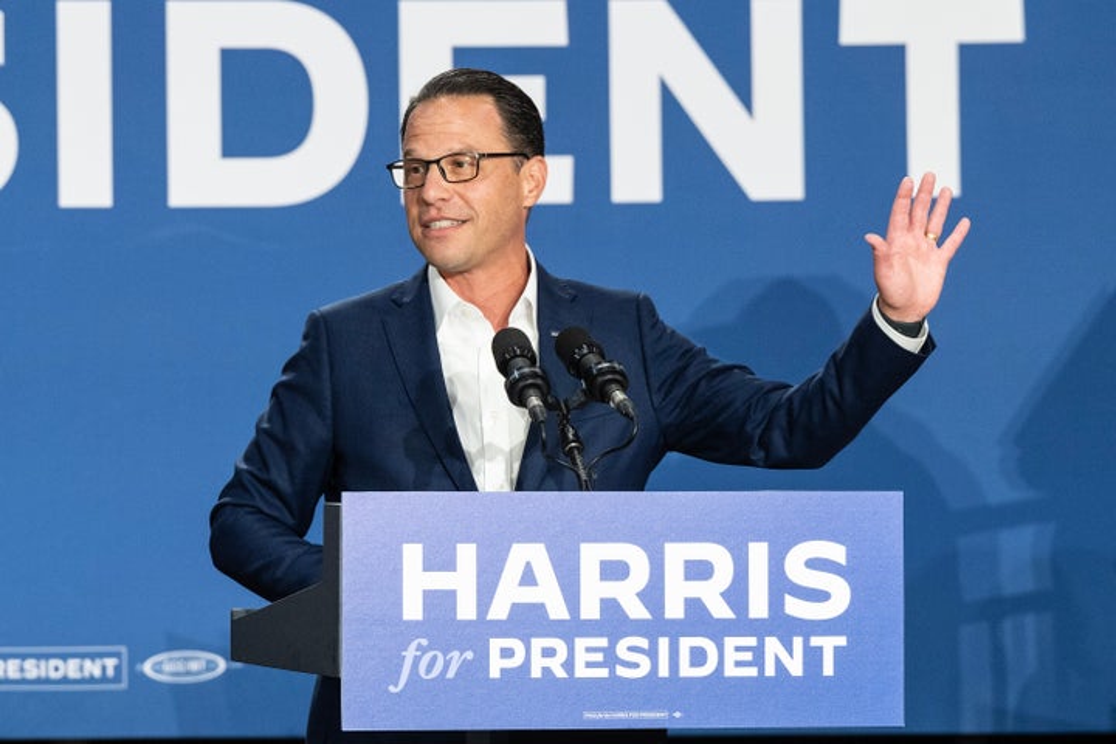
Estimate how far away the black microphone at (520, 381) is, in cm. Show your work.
Edges: (505, 328), (540, 423)
Actual size across the line of sight ≈ 11.4 cm
Size in pixels = √((540 - 505)² + (423 - 328)²) = 101 px
Focal length ≈ 8500 px
Distance = focal length × actual size / size in pixels = 8500 × 11.4 / 101 = 959.4 cm
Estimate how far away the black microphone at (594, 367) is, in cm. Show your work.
Edges: (570, 326), (629, 419)
Actual size across the line of sight ≈ 12.4 cm
Size in pixels = √((629 - 570)² + (419 - 326)²) = 110 px
Distance = focal length × actual size / size in pixels = 8500 × 12.4 / 110 = 958.2 cm
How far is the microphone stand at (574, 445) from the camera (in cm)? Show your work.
Edges: (558, 400), (586, 491)
Actual size across the line of sight ≈ 10.7 cm
Size in pixels = √((586 - 558)² + (491 - 400)²) = 95 px
Distance = focal length × actual size / size in pixels = 8500 × 10.7 / 95 = 957.4 cm
